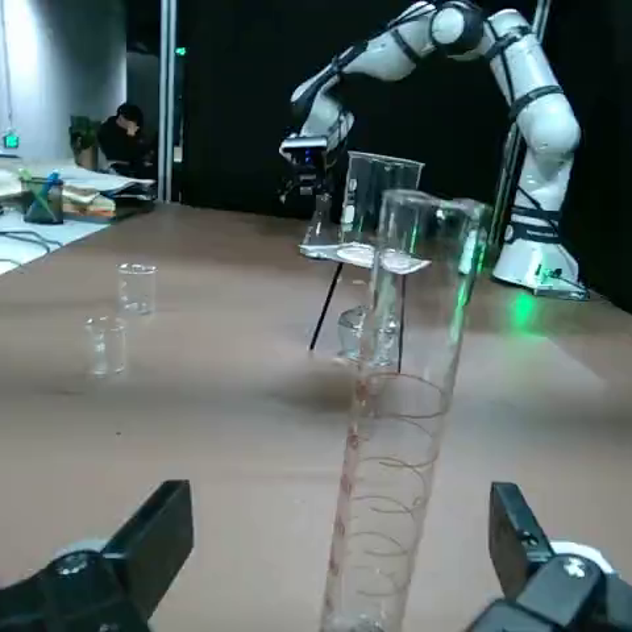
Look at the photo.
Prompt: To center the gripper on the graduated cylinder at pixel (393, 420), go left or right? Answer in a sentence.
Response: The graduated cylinder at pixel (393, 420) is positioned to the gripper's right.

